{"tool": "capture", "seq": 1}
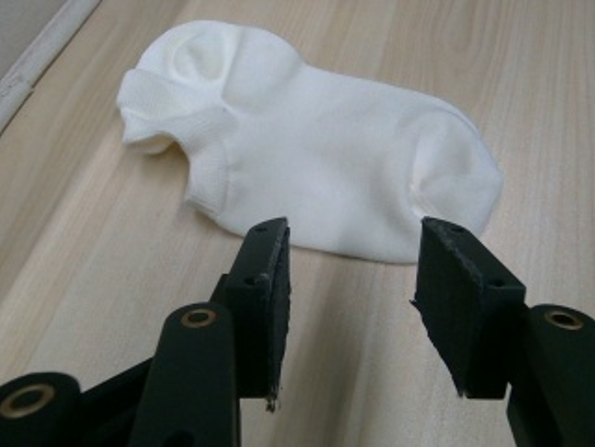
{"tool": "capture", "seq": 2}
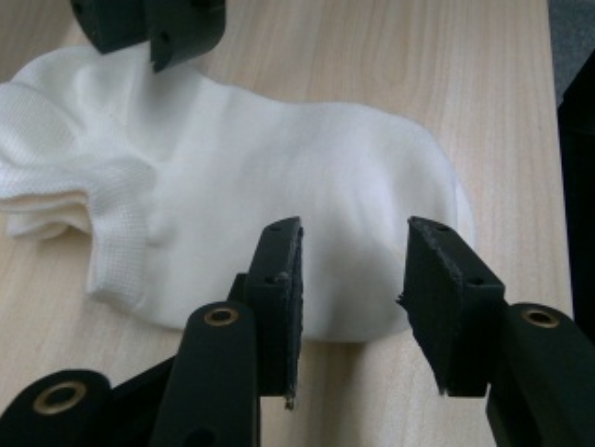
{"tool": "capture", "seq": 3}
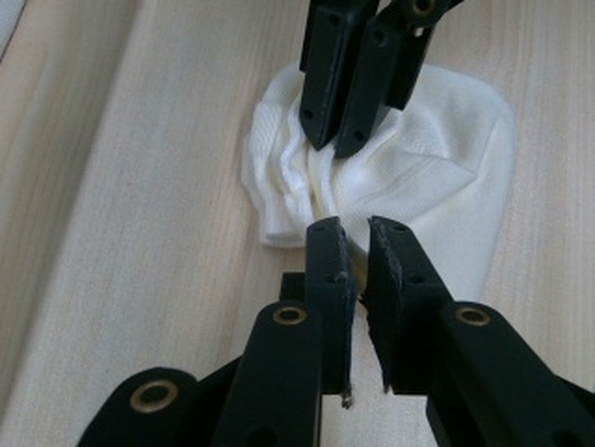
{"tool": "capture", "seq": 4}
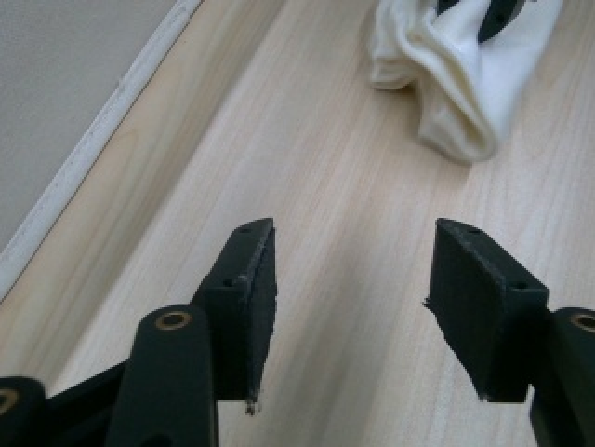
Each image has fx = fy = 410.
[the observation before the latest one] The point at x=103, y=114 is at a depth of 5.6 in.
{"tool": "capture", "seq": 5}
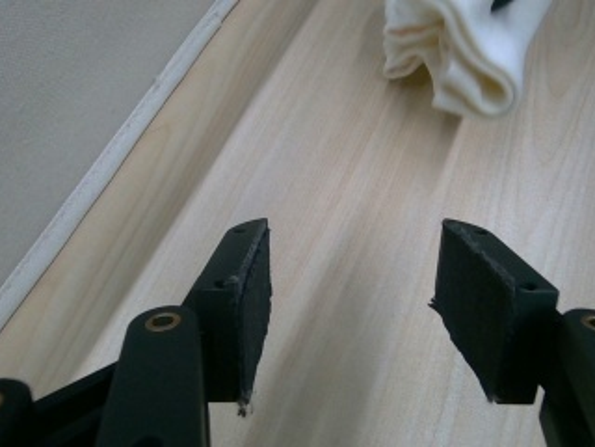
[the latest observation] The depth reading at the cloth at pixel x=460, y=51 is 5.9 in.
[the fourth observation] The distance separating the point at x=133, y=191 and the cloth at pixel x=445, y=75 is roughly 5.3 in.
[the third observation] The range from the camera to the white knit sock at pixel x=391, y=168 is 4.2 in.
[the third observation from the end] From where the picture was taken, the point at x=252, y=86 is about 5.8 in away.
